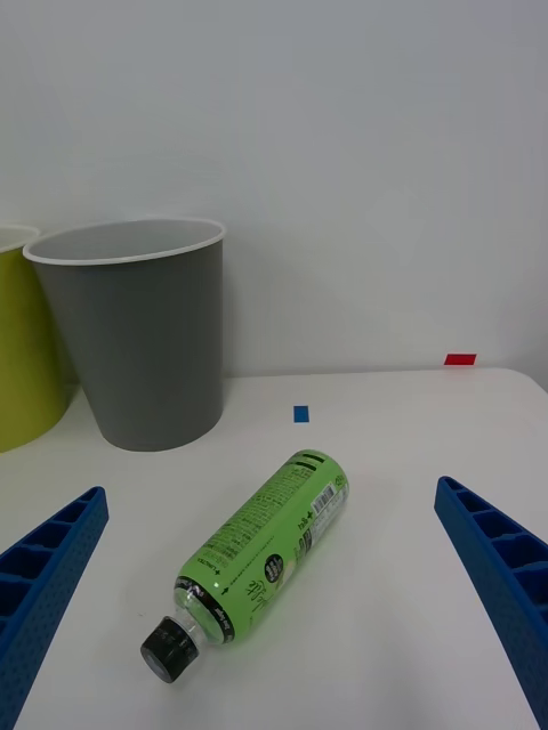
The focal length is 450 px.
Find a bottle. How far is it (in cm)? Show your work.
Position in the image: (262, 548)
Endpoints: (149, 666), (342, 472)
Apparent span = √((342 − 149)² + (666 − 472)²) = 274 px
True span ≈ 20.5 cm
Distance = focal length × true span ÷ apparent span = 450 × 20.5 ÷ 274 = 33.7 cm
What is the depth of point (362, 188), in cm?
54.4
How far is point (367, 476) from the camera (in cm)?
46.8
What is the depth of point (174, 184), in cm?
54.1
